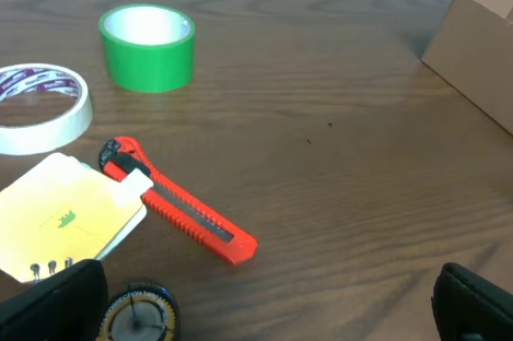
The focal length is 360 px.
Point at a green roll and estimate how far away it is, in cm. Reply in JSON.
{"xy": [148, 31], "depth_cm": 38.4}
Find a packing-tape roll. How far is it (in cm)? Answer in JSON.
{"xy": [26, 78], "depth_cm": 32.5}
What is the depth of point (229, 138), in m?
0.37
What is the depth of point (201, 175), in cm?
33.0
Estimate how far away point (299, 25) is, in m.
0.59
